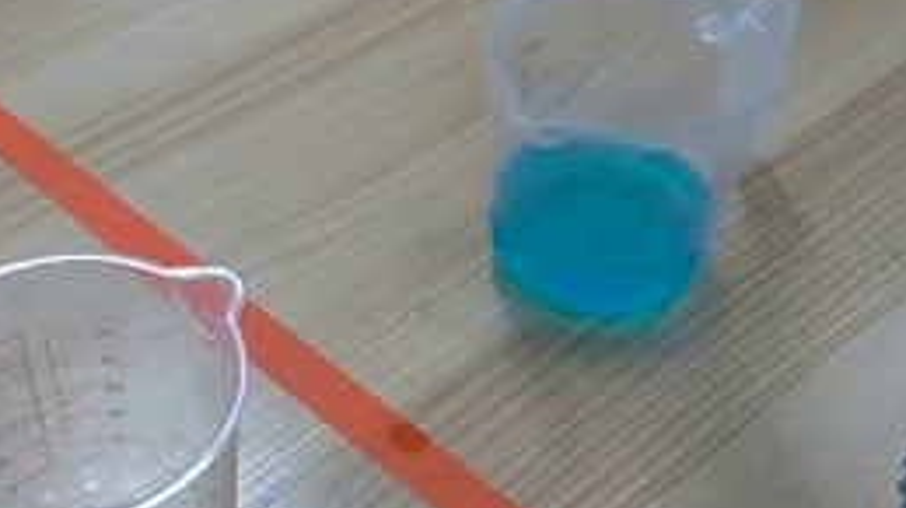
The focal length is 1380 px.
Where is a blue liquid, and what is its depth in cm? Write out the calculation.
Pixel: (603, 225)
Edge pixels: (490, 214), (708, 245)
Size in pixels = √((708 - 490)² + (245 - 214)²) = 220 px
True size ≈ 7.2 cm
Depth = focal length × true size / size in pixels = 1380 × 7.2 / 220 = 45.2 cm
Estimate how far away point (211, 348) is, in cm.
35.6
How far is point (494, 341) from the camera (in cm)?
46.5
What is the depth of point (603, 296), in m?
0.460
